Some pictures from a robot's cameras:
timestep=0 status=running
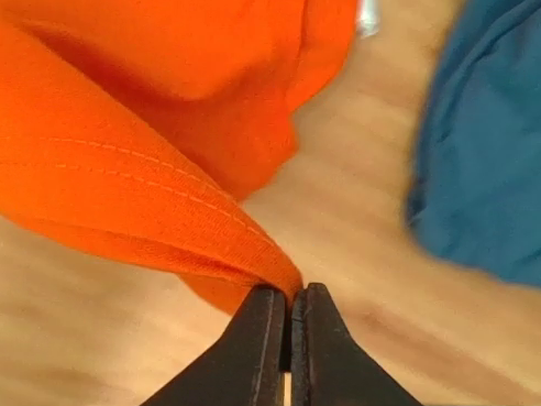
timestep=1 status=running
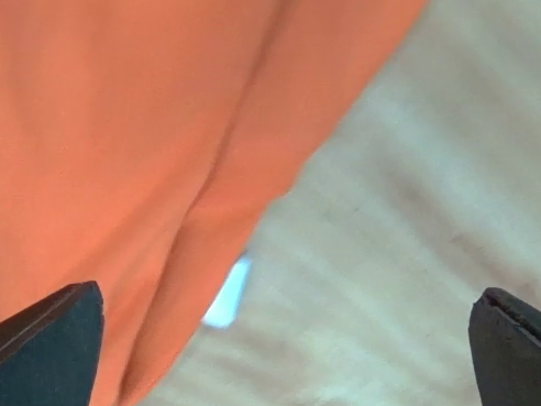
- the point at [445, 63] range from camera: 281 mm
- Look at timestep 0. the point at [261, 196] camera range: 400 mm
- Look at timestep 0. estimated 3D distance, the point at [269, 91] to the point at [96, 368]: 172 mm
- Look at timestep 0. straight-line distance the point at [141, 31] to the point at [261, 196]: 110 mm
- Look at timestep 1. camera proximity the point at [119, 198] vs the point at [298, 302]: the point at [119, 198]
